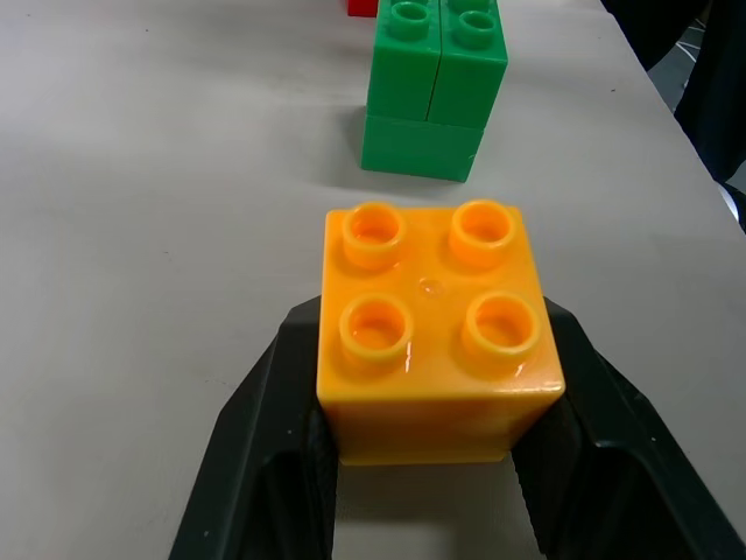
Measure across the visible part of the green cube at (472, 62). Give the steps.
Physical size ≈ 1.5 cm
Opposite edges: (440, 59), (506, 66)
Apparent size = √((506 - 440)² + (66 - 59)²) = 66 px
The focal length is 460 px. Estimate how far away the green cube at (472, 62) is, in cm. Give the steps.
Depth = focal length × physical size / apparent size = 460 × 1.5 / 66 = 10.5 cm
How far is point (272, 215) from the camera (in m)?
0.117
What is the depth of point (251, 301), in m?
0.101
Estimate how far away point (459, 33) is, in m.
0.106
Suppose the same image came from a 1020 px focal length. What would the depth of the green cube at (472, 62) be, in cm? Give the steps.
Depth = focal length × physical size / apparent size = 1020 × 1.5 / 66 = 23.2 cm
